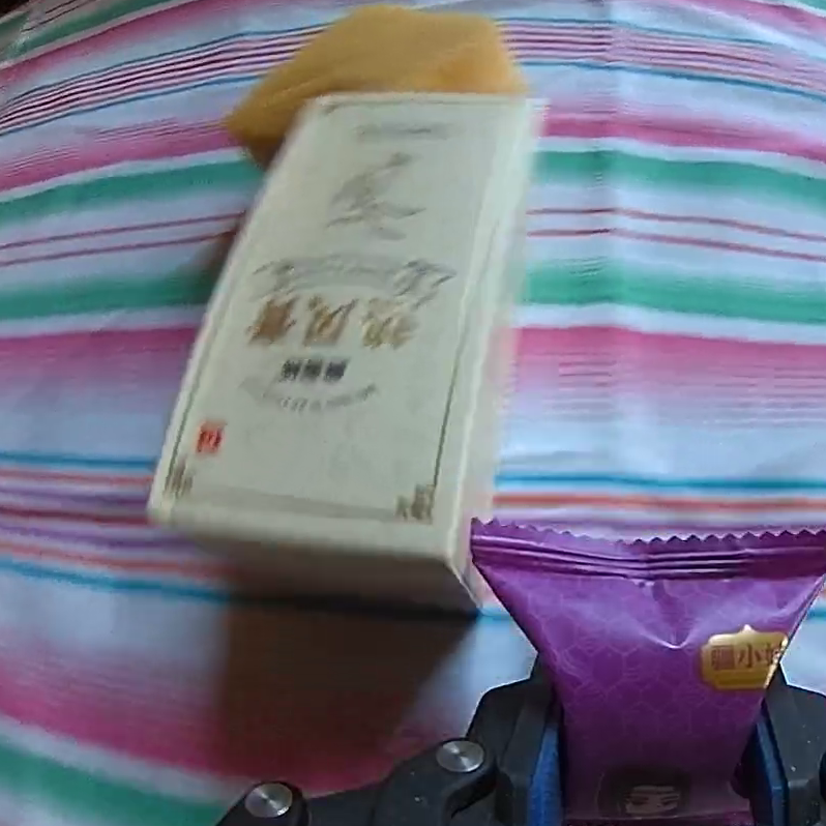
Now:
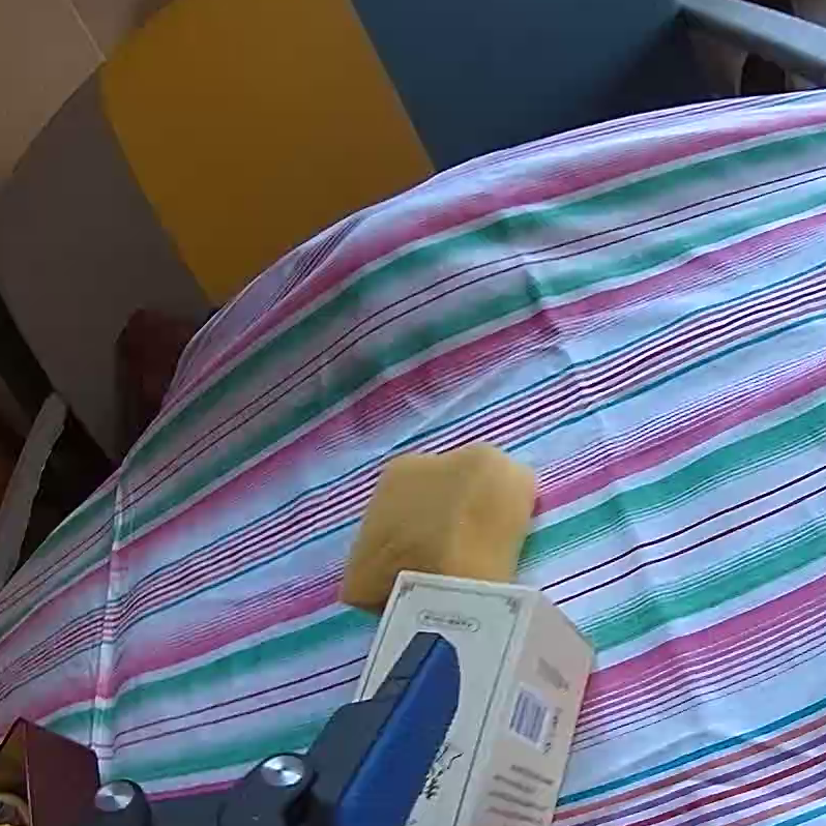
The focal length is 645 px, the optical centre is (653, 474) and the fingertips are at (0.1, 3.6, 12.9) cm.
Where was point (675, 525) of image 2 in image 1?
[664, 209]
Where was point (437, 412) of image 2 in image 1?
[434, 2]
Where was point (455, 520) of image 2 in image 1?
[417, 72]
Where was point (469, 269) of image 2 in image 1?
out of view
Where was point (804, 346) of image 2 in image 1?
out of view
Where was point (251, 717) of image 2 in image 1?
[42, 264]
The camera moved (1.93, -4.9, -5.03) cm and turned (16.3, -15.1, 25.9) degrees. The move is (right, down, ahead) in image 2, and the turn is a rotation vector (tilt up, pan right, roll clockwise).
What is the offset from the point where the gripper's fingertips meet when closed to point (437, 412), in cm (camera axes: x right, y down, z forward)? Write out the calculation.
Match in image 1: (434, 2)
Lens distortion: too large to triangulate
Estimated depth: about 30.6 cm
Right of the camera: about -10.7 cm
Down from the camera: about -3.1 cm
From the fingertips = (right, down, depth) - fingertips = (-10.7, -3.1, 30.6) - (0.1, 3.6, 12.9) = (-10.8, -6.7, 17.7) cm
Would closing now pinch that exact spot? no
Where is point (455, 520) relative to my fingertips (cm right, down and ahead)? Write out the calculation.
Match in image 1: (417, 72)
Lens distortion: too large to triangulate
Estimated depth: about 22.1 cm
Right of the camera: about -7.0 cm
Down from the camera: about 1.6 cm
From the fingertips = (right, down, depth) - fingertips = (-7.0, 1.6, 22.1) - (0.1, 3.6, 12.9) = (-7.1, -2.0, 9.2) cm
Would closing now pinch that exact spot? no
